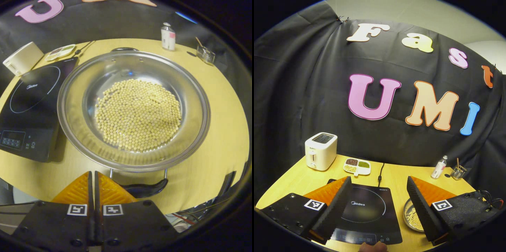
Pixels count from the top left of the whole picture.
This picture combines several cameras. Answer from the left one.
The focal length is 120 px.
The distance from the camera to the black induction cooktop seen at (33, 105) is 0.188 m.
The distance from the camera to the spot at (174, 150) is 0.173 m.
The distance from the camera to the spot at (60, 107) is 0.170 m.
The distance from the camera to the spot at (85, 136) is 0.173 m.
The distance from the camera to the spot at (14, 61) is 0.232 m.
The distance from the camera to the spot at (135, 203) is 0.066 m.
